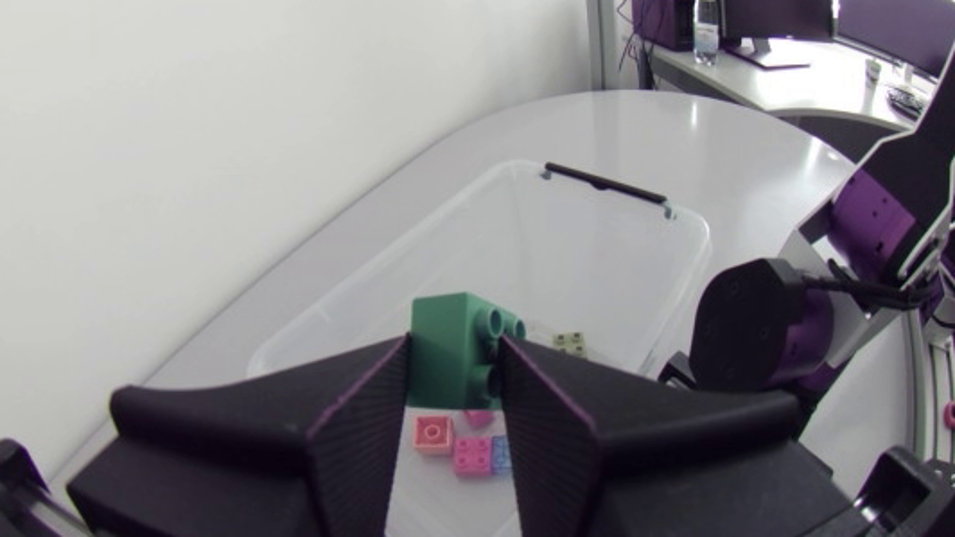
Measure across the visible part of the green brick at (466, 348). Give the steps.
Physical size ≈ 2.9 cm
Endpoints: (464, 407), (469, 294)
Apparent size = √((469 - 464)² + (407 - 294)²) = 113 px
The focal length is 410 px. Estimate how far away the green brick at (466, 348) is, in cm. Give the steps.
Distance from the camera = focal length · physical size / apparent size = 410 · 2.9 / 113 = 10.5 cm
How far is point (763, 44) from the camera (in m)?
1.014
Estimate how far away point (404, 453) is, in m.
0.335
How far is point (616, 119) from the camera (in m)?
0.775
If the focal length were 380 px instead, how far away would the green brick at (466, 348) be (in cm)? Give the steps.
Distance from the camera = focal length · physical size / apparent size = 380 · 2.9 / 113 = 9.8 cm
